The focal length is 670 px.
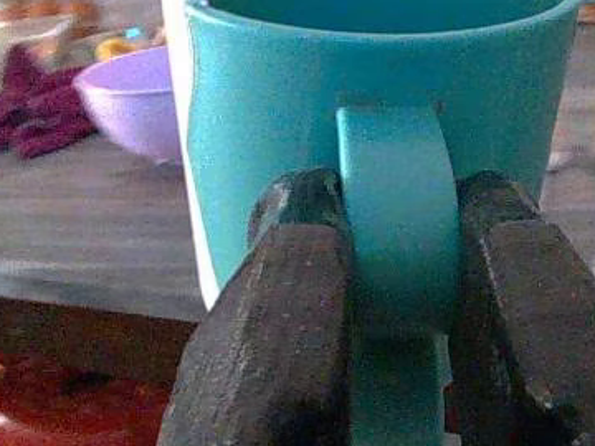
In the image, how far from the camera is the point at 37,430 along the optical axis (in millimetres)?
590

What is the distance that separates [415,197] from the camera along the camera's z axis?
0.271 ft

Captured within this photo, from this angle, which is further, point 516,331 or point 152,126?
point 152,126

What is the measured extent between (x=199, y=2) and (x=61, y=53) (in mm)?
636

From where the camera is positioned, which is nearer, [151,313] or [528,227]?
[528,227]

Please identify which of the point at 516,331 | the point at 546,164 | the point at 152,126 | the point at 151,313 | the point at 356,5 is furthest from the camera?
the point at 152,126

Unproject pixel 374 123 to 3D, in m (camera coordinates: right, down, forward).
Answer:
(0.010, -0.014, 0.091)

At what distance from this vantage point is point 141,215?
35.0cm

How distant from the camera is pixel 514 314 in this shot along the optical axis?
0.064 meters

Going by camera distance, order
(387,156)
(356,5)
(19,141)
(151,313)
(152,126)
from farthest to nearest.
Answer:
(19,141)
(152,126)
(151,313)
(356,5)
(387,156)

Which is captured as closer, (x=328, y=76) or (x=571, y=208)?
(x=328, y=76)

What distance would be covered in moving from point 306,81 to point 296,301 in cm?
3.9

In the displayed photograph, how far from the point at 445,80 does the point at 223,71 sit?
34mm

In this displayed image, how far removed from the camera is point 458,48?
9.1 cm

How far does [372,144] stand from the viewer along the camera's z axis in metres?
0.087

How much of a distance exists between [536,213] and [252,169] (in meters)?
0.048

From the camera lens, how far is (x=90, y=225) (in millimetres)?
349

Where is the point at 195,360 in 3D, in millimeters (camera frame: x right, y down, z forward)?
(-10, 13, 64)

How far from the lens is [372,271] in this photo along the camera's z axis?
0.263ft

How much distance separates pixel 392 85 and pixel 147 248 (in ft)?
0.799

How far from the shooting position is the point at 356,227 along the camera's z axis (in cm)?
8.1

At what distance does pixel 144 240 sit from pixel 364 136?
253 mm

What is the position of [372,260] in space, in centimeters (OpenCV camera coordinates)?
(0.9, 0.4, 8.0)
